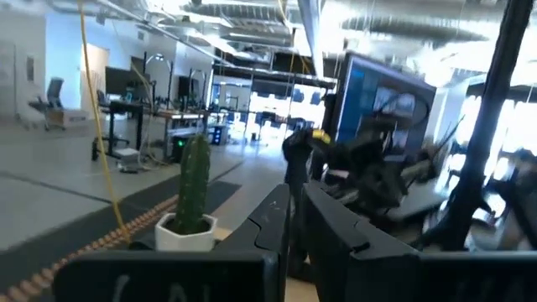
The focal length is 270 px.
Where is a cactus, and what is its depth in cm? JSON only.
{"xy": [196, 152], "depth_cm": 60.7}
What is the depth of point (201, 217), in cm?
65.1
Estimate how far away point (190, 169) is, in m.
0.610
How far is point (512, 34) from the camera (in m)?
0.599
